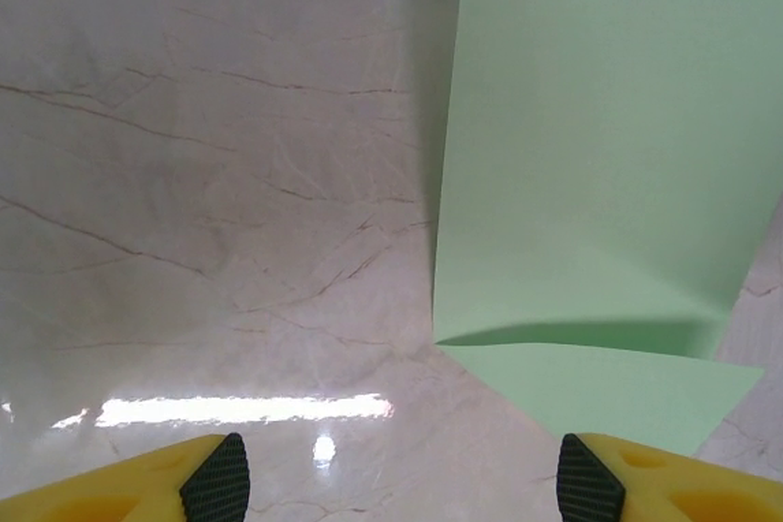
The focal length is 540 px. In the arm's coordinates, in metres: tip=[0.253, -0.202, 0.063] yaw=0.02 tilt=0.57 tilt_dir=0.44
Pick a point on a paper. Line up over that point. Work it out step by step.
Paper: pixel (588, 237)
Where the gripper would land: (302, 364)
Offset right in the image ≈ 0.093 m
Offset up in the image ≈ 0.024 m
Image right, in the arm's axes = (cos(yaw), sin(yaw)) = (cos(0.02), sin(0.02)) = (1.000, 0.020)
Image up, in the arm's axes = (-sin(yaw), cos(yaw)) = (-0.020, 1.000)
Move = offset right × image right + offset up × image up = 0.093 × (1.000, 0.020) + 0.024 × (-0.020, 1.000) = (0.093, 0.026) m
Goal = tip + move = (0.253, -0.202) + (0.093, 0.026) = (0.346, -0.176) m
Length of the move = √(0.093² + 0.026²) = 0.097 m
Lined up before moving (within 0.02 m)? 0.097 ≥ 0.02, so no
